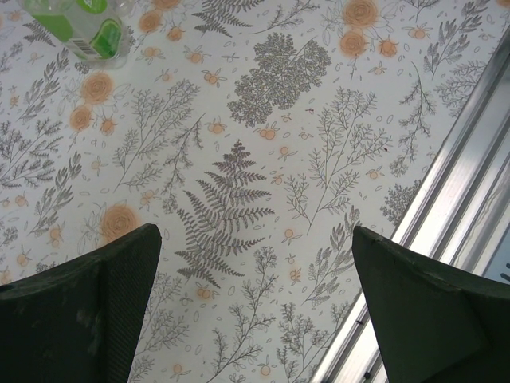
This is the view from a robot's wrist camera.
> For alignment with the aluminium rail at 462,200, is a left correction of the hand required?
no
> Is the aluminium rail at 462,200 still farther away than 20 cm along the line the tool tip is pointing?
no
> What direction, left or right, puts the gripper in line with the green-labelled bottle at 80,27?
left
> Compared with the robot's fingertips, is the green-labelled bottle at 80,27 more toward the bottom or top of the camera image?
top
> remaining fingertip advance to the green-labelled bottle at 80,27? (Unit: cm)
approximately 24.4 cm
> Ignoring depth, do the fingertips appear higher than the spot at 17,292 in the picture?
yes
